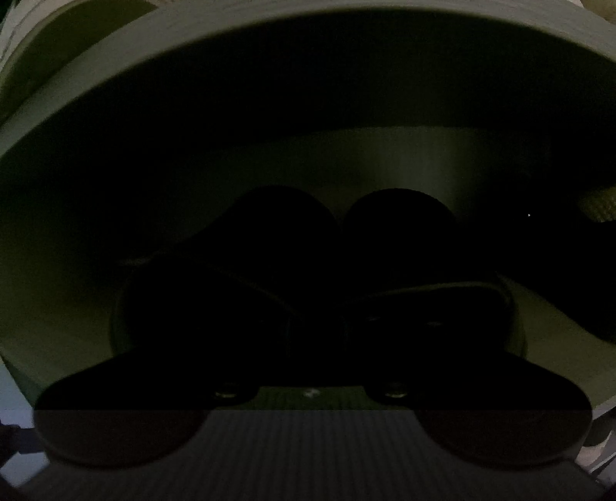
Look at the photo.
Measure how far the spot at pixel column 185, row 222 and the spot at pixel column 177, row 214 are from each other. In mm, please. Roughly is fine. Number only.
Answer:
17
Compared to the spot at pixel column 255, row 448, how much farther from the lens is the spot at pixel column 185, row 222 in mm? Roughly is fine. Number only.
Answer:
353
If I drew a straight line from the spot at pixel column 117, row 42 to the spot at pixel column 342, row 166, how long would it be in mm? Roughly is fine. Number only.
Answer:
283
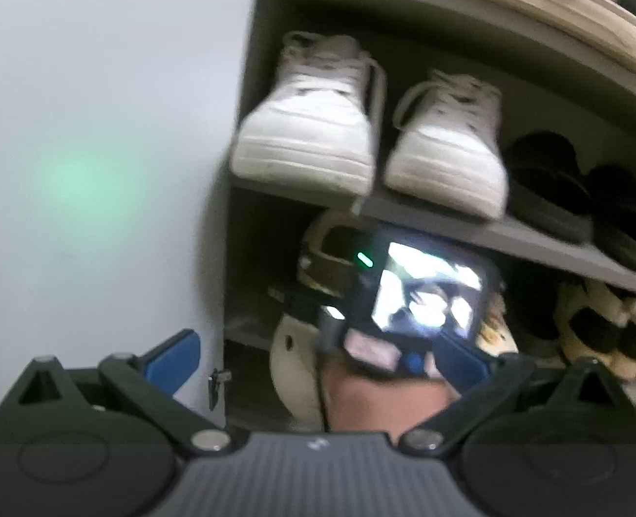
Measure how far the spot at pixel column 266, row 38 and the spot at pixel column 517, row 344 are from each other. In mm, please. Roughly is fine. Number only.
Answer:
441
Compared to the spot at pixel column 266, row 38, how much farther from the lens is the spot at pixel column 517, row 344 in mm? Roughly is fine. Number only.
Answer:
135
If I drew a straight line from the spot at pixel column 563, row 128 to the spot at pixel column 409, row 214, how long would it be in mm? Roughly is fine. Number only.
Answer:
429
